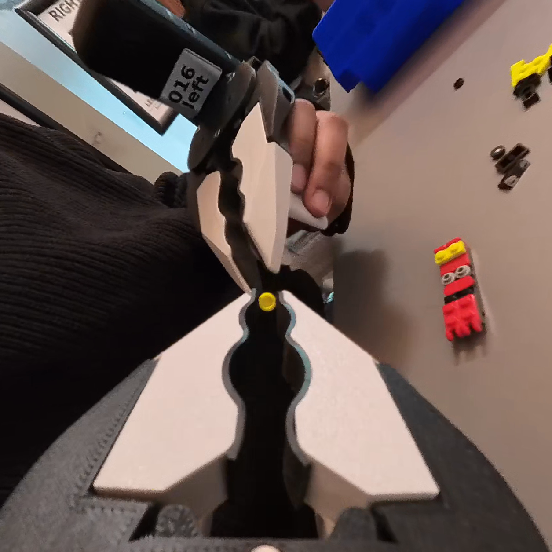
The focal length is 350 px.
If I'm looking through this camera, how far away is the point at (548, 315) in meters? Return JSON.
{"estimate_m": 0.154}
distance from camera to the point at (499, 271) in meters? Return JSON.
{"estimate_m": 0.187}
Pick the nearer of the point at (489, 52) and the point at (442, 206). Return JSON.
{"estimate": "point at (442, 206)"}
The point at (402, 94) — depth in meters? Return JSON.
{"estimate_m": 0.415}
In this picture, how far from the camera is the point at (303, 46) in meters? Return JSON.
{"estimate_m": 1.058}
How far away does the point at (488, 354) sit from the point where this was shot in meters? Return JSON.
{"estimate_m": 0.165}
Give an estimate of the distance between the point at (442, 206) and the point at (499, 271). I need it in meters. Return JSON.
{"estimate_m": 0.080}
